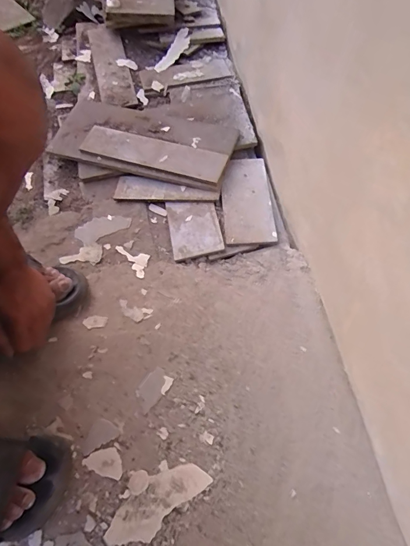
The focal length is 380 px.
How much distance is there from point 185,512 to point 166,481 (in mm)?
40

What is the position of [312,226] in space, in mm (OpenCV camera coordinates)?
(160, -70, 569)

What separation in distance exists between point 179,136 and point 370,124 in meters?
0.43

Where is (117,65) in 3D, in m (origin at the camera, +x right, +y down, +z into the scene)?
(-0.204, -0.482, 0.888)

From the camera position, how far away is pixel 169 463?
0.48 meters

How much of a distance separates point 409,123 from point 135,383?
442mm

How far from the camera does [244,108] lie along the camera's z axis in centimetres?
79.2

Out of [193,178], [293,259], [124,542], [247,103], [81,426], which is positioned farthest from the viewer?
[247,103]

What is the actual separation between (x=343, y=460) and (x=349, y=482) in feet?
0.08

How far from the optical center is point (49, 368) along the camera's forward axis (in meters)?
0.55

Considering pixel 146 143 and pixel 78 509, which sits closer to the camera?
pixel 78 509

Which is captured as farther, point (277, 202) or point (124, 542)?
point (277, 202)

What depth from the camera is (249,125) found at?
0.77m

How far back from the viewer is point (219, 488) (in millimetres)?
471

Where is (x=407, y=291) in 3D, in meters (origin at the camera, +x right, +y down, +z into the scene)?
(0.190, 0.018, 0.358)

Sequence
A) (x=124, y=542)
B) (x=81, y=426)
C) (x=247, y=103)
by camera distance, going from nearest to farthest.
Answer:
(x=124, y=542) < (x=81, y=426) < (x=247, y=103)

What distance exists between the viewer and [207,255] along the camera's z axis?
64.1 centimetres

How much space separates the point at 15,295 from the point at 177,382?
248 millimetres

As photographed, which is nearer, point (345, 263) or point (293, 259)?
point (345, 263)

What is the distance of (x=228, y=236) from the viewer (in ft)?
2.13

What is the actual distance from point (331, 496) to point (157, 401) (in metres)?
0.24

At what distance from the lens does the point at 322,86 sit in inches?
18.27

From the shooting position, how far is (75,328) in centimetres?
57.3
